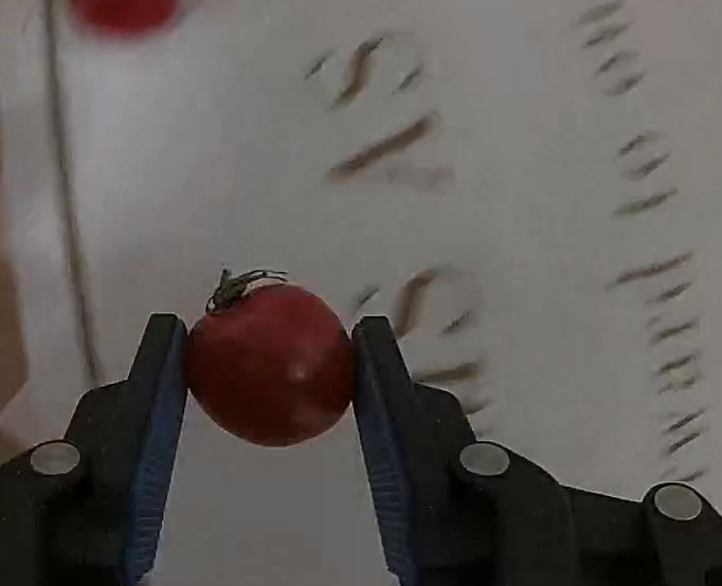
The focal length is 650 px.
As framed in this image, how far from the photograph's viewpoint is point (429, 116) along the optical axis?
158 mm

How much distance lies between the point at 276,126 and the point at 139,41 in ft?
0.160

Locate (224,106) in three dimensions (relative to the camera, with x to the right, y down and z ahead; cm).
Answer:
(-3.6, -4.9, 16.4)

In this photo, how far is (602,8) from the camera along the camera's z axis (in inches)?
5.90

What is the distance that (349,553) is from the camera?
16.7cm

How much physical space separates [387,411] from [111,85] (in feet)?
0.427

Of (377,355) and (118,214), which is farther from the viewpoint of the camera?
(118,214)

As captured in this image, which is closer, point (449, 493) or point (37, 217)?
point (449, 493)

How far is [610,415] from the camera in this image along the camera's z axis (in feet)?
0.515

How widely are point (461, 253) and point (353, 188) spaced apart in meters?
0.031

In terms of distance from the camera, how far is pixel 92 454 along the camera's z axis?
0.074 meters

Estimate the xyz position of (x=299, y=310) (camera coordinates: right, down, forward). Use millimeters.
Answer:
(-11, 3, 115)

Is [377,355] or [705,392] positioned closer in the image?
[377,355]

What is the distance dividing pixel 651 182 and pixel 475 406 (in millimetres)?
70

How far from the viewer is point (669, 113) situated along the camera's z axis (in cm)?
15.0

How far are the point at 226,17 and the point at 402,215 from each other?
0.072 m

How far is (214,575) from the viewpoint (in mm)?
173

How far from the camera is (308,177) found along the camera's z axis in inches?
6.39

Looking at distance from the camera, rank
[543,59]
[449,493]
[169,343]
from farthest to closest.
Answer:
[543,59] → [169,343] → [449,493]

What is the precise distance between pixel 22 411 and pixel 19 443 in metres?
0.011

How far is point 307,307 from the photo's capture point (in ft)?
0.382

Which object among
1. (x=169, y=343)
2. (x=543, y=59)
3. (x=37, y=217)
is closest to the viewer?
(x=169, y=343)

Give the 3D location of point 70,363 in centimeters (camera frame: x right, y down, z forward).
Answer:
(-8.2, 2.3, 17.4)
